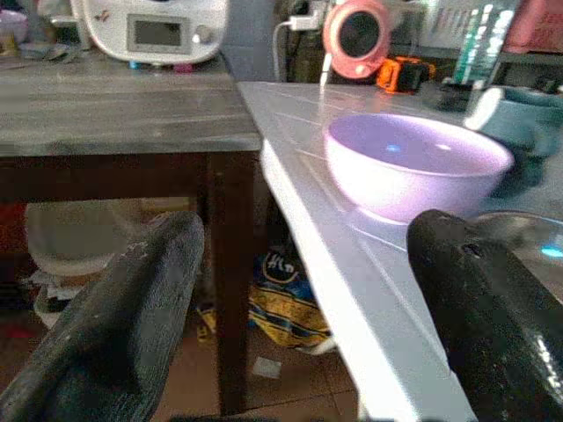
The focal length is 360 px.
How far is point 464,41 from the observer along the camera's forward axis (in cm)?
76.5

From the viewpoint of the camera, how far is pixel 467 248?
2.87 inches

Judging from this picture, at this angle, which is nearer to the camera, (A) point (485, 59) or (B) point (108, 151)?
(B) point (108, 151)

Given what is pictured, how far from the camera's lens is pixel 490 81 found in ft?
2.553

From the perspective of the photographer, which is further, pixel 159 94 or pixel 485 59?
pixel 485 59

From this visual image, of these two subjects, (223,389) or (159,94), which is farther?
(223,389)

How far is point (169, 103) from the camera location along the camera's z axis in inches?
21.20

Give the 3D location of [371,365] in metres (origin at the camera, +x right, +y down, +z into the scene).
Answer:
(0.046, 0.081, 0.187)

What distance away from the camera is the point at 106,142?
40.3 centimetres

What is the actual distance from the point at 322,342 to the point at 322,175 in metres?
0.557

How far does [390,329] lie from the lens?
19.3 centimetres

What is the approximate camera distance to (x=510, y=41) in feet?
2.724

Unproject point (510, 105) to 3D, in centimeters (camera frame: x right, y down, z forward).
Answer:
(18.6, -8.6, 29.4)

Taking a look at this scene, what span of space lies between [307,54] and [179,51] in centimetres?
35.4

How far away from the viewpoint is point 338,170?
274mm

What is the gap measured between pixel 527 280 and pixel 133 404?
7.3 centimetres

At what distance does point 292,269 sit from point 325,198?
637 millimetres
